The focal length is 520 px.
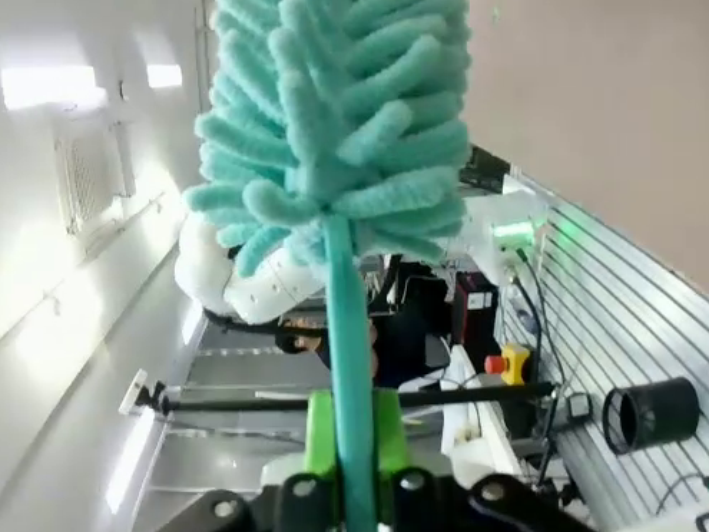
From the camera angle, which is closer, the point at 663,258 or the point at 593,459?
the point at 663,258

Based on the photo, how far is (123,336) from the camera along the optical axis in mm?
3367

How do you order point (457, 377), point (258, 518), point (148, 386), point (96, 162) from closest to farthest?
point (258, 518) → point (148, 386) → point (457, 377) → point (96, 162)

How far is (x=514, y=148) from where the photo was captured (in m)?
0.723

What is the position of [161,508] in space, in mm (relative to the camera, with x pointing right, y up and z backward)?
(-1214, -1531, -2851)

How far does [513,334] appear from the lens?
3.741 ft

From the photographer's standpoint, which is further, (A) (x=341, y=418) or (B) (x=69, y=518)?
(B) (x=69, y=518)

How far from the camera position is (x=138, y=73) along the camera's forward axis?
3838 millimetres

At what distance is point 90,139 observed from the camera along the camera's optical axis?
2.994 meters

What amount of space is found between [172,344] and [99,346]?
53.73 inches

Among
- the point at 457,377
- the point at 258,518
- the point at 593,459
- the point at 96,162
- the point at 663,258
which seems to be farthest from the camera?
the point at 96,162

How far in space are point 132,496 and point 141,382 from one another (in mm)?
2768

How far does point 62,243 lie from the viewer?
2618mm

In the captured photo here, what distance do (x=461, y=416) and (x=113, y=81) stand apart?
3445 mm

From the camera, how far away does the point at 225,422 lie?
12.473ft

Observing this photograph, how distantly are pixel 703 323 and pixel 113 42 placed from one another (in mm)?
4000

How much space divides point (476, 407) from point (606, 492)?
420 mm

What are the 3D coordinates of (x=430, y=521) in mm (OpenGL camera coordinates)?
(17, -55, -102)

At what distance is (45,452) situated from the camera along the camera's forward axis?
2.163 meters

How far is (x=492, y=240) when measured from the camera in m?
0.989

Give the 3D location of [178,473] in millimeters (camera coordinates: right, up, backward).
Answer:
(-1221, -1448, -3245)

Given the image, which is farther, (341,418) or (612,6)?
(612,6)

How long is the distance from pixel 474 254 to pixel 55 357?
7.736 ft
